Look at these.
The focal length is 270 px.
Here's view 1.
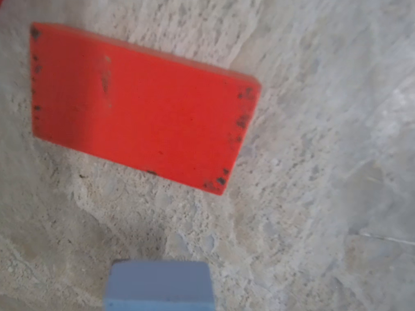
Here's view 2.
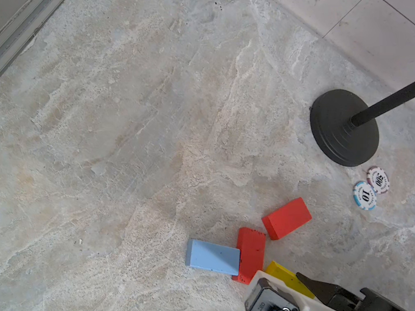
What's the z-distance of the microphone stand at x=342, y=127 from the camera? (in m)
0.439 meters
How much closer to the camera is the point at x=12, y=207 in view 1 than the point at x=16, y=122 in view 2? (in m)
0.171 meters
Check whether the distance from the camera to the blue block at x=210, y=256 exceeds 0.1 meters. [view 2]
yes
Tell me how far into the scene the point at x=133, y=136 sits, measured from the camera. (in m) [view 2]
0.319 meters
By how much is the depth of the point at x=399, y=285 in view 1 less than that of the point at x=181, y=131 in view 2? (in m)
0.243 meters
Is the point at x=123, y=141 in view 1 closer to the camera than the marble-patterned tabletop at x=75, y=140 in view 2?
yes
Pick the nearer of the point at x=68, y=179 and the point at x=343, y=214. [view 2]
the point at x=68, y=179
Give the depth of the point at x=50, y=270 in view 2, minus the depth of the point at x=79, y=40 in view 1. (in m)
0.174 meters
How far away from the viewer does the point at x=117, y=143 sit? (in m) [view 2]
0.309 meters
